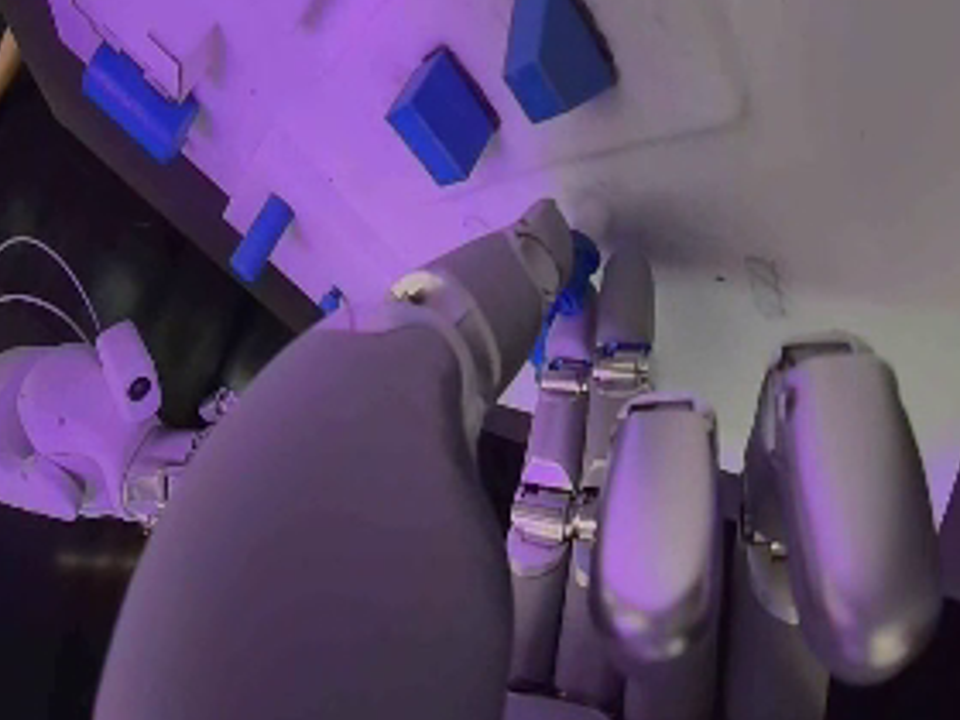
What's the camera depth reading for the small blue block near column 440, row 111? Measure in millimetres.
about 99 mm
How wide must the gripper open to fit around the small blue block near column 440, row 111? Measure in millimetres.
about 21 mm
